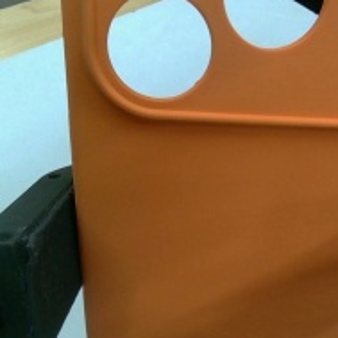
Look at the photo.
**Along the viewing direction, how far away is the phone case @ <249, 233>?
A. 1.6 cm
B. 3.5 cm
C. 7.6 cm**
C

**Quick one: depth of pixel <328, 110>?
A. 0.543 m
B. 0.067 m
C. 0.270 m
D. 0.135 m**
B

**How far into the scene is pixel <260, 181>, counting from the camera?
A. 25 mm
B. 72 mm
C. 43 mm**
B

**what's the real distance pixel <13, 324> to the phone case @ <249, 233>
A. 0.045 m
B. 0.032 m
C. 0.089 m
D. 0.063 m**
A

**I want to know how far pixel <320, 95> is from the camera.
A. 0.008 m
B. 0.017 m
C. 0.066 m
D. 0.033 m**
C

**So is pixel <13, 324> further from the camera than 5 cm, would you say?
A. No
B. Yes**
B

